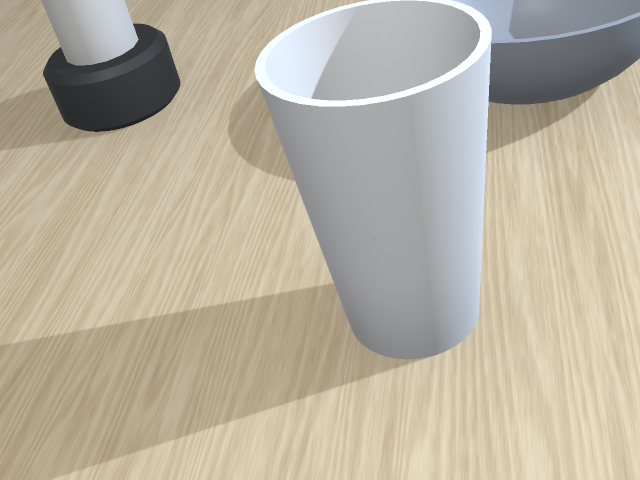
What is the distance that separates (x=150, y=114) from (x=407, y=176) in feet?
0.850

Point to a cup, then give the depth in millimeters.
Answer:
(390, 160), 202 millimeters

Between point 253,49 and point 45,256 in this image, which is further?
point 253,49

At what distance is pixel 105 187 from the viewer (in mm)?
385

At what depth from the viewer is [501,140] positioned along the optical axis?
35.1 centimetres

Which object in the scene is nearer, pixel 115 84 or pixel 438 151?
pixel 438 151

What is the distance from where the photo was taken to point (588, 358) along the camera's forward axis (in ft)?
0.807

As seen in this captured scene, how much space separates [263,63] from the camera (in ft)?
0.720

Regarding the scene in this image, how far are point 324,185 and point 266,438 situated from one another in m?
0.085

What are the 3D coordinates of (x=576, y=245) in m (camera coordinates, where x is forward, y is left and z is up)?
(0.288, -0.094, -0.002)

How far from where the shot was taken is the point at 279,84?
0.752 feet

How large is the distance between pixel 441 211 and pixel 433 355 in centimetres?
6.2

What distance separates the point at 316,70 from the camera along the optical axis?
0.243 m

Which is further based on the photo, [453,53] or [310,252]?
[310,252]

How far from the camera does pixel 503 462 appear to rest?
223 millimetres

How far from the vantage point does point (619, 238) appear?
286 mm

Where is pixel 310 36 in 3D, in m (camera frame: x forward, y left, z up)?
(0.238, 0.003, 0.062)

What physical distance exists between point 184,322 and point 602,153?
0.186 meters
